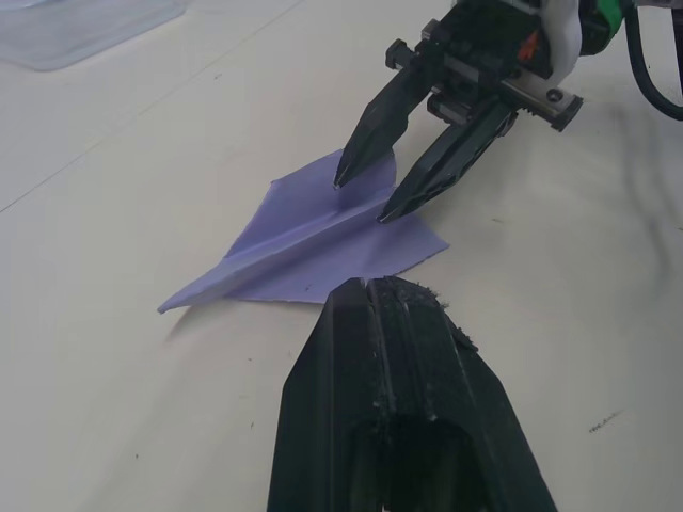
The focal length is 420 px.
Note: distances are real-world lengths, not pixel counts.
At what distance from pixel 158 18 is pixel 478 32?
424 millimetres

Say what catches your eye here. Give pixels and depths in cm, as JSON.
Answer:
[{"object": "paper", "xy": [308, 242], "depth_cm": 21.8}]

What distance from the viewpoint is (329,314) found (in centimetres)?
7.7

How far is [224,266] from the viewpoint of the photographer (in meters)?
0.213

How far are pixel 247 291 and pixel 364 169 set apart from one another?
86 mm

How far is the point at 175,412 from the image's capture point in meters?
0.181

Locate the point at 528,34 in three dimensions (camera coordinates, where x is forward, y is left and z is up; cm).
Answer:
(17.2, -7.7, 9.1)

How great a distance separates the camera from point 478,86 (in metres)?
0.188

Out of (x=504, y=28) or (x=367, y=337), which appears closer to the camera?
(x=367, y=337)

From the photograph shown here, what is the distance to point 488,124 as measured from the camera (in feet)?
0.615

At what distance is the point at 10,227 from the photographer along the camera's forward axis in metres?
0.262

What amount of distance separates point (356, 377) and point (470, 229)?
7.53 inches

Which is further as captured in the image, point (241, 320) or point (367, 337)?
point (241, 320)

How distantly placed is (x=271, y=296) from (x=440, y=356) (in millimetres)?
151

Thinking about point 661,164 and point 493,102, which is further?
point 661,164

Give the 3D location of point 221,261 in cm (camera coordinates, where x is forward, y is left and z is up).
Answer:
(21.9, 6.3, -0.4)

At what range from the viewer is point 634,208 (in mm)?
241

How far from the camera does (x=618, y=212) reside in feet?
0.785
